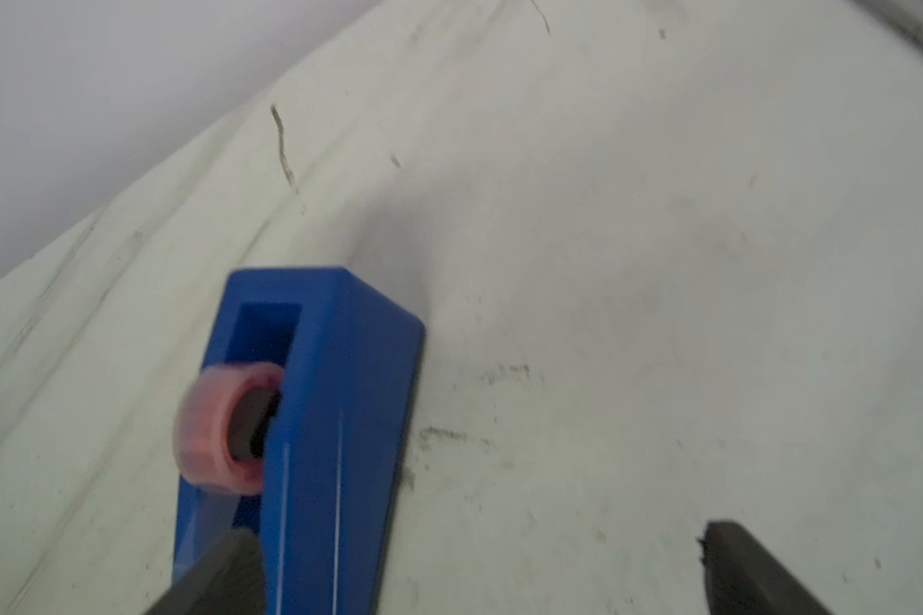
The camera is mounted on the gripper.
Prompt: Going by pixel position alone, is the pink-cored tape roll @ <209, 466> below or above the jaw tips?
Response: The pink-cored tape roll @ <209, 466> appears above the jaw tips in the camera image.

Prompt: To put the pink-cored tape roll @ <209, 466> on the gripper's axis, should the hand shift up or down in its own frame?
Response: Move down.

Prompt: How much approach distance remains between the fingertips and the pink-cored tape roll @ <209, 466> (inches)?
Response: Something like 2.8 inches.

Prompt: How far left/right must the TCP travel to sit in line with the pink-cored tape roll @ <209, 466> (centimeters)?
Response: Close to 8.4 centimeters to the left.

